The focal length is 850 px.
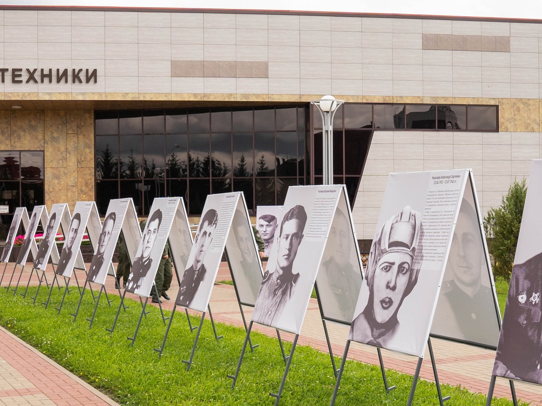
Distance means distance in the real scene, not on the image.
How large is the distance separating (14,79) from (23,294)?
1602 centimetres

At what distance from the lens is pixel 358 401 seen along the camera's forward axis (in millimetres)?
7975

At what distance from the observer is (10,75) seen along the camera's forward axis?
32481 millimetres

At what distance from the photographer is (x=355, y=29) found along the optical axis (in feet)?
114

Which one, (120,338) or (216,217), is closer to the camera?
(216,217)

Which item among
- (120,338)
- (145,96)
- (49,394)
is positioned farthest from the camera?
(145,96)

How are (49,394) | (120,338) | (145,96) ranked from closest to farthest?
(49,394), (120,338), (145,96)

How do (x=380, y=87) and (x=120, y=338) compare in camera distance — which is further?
(x=380, y=87)

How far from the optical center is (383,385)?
8460 mm

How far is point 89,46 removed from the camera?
33.0m

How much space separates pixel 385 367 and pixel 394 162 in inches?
1000

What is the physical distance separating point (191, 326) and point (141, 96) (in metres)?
23.2

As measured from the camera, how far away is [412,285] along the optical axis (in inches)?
260

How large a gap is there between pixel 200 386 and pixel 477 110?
29.3 meters

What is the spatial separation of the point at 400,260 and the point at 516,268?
49.8 inches

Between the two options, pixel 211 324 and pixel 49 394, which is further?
pixel 211 324

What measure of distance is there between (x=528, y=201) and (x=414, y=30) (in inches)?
1201

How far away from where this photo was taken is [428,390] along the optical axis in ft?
28.3

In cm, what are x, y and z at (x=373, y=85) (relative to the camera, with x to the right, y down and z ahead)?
(412, -475, 3489)

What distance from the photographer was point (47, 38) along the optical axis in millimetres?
32804

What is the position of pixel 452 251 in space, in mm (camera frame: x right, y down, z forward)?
(1492, 406, 7065)

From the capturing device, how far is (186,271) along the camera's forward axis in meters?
10.2

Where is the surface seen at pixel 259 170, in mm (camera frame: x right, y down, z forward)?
(-509, -1351, 35478)
